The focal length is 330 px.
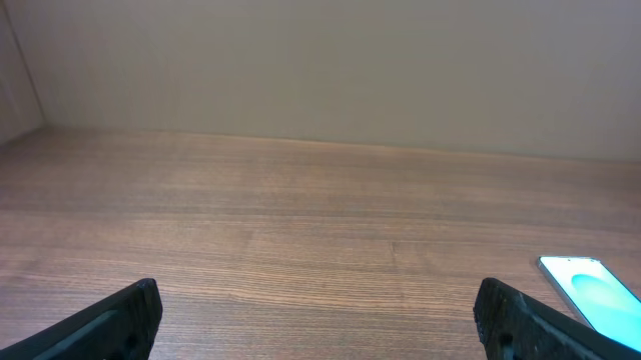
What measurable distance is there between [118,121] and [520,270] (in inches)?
28.19

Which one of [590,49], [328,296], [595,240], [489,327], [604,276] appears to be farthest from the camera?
[590,49]

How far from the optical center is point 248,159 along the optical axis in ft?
1.82

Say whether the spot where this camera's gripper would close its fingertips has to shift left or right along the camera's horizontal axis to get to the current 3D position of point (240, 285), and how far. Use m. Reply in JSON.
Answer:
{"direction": "left", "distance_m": 0.077}

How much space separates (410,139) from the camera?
24.99 inches

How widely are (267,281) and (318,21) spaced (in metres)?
0.42

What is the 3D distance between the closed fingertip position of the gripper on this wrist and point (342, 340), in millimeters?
203

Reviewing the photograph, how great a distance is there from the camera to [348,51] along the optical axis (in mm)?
557

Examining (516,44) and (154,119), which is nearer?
(516,44)

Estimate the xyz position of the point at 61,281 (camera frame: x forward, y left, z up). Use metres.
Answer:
(0.308, 0.249, -0.097)

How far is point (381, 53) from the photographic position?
556 millimetres

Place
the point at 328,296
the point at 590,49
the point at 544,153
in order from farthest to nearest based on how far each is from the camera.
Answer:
the point at 544,153 > the point at 590,49 > the point at 328,296

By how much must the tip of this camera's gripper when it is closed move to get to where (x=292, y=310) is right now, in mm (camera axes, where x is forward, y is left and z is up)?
(199, 25, -84)

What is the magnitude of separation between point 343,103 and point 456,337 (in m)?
0.43

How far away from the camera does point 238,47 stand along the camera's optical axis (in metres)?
0.56

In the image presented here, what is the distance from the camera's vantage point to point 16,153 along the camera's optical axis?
1.750ft

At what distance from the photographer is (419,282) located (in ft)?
1.09

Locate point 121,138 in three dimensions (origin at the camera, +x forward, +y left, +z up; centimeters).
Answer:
(60.3, 37.3, 7.9)

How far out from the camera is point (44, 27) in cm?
55.8

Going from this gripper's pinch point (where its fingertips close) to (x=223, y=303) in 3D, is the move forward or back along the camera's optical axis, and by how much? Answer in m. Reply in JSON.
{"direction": "forward", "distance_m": 0.201}

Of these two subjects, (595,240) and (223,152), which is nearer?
(595,240)

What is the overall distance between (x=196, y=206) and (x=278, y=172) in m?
0.14

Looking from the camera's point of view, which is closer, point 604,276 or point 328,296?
point 328,296

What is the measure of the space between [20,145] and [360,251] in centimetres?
61.6

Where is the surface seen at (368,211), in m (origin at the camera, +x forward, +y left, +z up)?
(0.438, -0.063, -0.042)

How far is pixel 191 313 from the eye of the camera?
28.5 centimetres

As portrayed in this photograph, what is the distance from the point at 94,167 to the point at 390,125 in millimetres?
509
